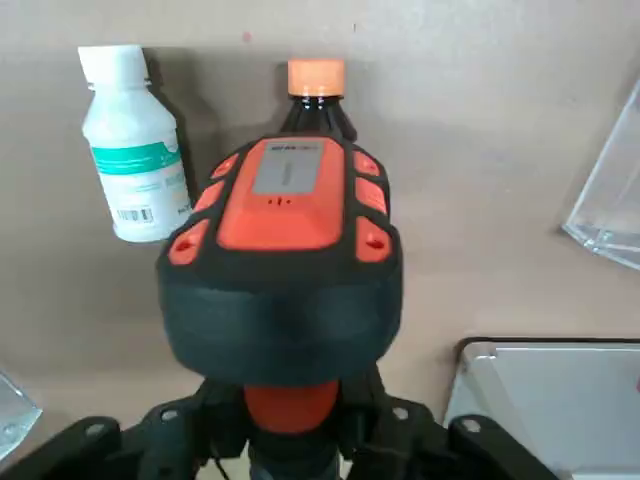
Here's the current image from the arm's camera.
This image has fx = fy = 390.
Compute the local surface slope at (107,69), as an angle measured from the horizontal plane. 1°.
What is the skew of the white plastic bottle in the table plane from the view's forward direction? 2°.
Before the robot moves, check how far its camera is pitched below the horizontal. 62°.
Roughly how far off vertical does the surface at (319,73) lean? 83°.
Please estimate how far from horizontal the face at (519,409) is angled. 88°.
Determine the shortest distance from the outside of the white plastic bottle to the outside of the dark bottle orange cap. 6.3 cm.
